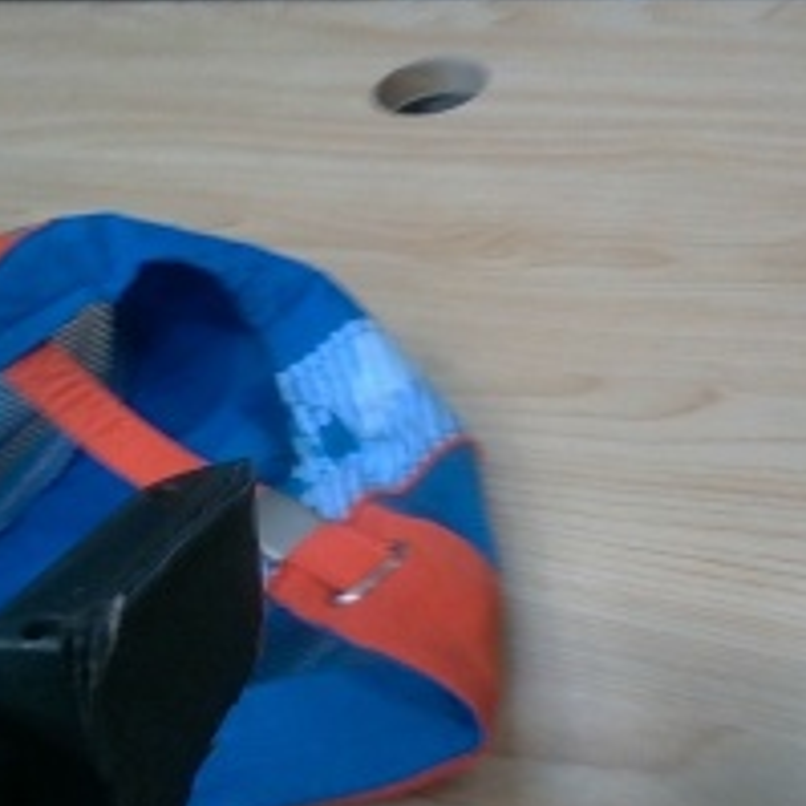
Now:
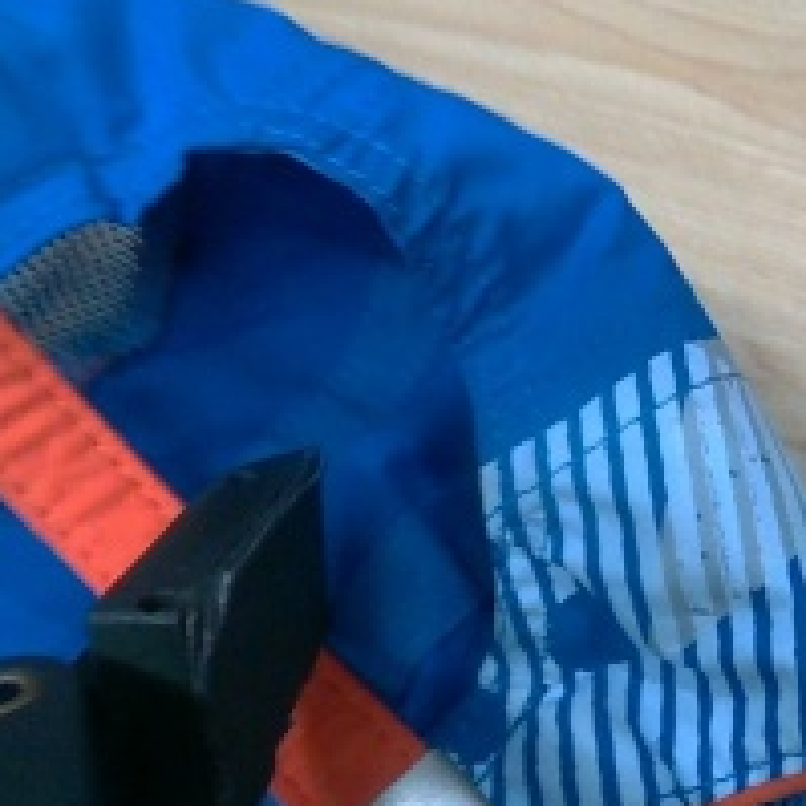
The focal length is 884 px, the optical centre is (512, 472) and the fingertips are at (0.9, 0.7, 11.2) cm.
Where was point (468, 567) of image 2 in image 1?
[277, 433]
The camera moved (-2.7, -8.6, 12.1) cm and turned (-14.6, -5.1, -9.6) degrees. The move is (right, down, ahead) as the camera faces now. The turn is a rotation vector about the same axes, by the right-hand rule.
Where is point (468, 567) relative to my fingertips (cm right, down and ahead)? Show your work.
Same point in image 1: (277, 433)
Lens distortion: small
Corrected for the turn = (277, 433) rotated by (14.6, 5.1, 9.6) degrees = (379, 169)
Parallax in y = 169 - 567 = -398 px
Pixels from centre = 169 - 472 = -303 px
Depth = (focal length × move down - pixels from centre × move ahead) / parallax = (884 × (-8.6) - (-303) × 12.1) / (-398) = (-7602.4 - (-3666.3)) / (-398) = -3936.1 / (-398) = 9.9 cm
Right of the camera = (x - centre x) × depth / focal length = (468 - 512) × 9.9 / 884 = -0.5 cm
Down from the camera = (y - centre y) × depth / focal length = (567 - 472) × 9.9 / 884 = 1.1 cm
Offset = (right, down, depth) - fingertips = (-0.5, 1.1, 9.9) - (0.9, 0.7, 11.2) = (-1.4, 0.4, -1.3) cm
If I closed now, would that point be between the fingertips? yes
